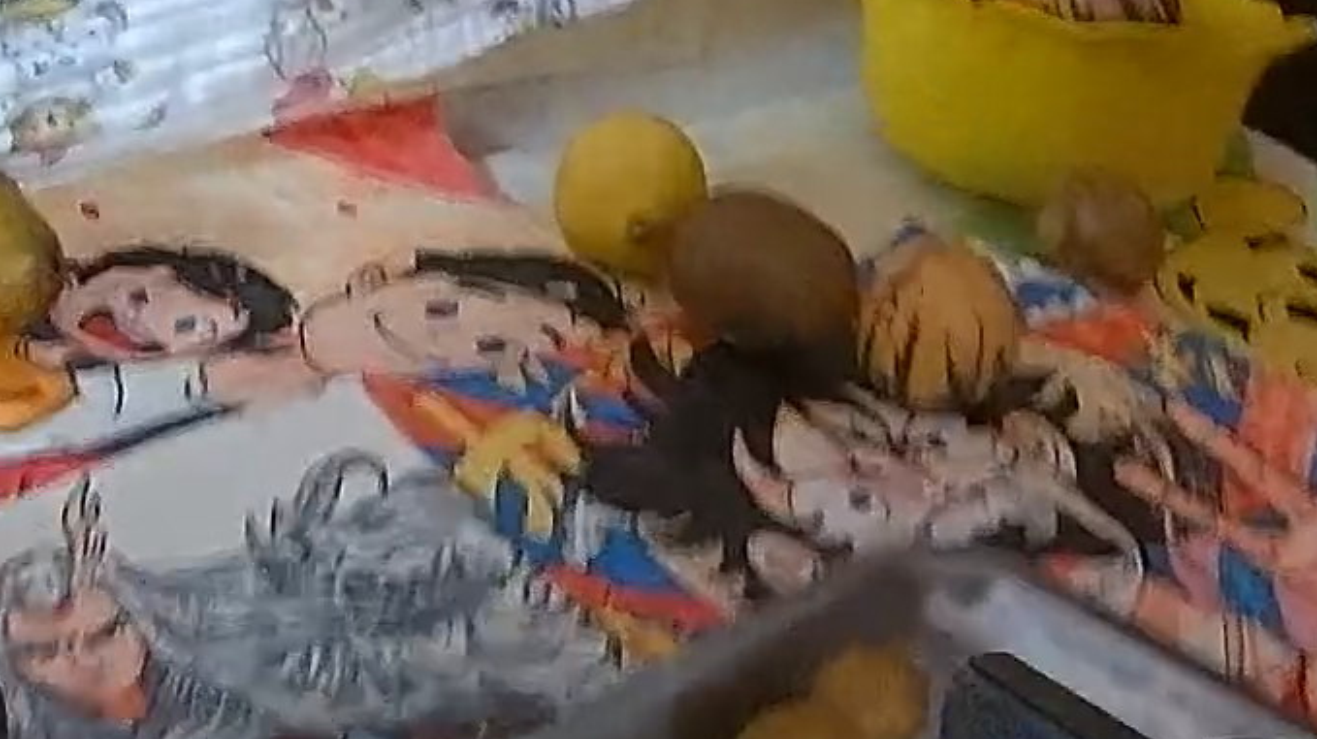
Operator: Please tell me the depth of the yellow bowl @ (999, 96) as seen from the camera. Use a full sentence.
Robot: In this image, the depth of the yellow bowl @ (999, 96) is roughly 21.1 inches.
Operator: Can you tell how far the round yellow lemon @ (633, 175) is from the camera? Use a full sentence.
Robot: The estimated depth of the round yellow lemon @ (633, 175) from the camera is 18.9 inches.
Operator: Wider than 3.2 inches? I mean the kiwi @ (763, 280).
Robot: no
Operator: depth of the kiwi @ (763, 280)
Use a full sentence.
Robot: The kiwi @ (763, 280) has a depth from the camera of 17.4 inches.
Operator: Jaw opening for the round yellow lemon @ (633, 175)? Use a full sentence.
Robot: The round yellow lemon @ (633, 175) has a width of 1.8 inches.
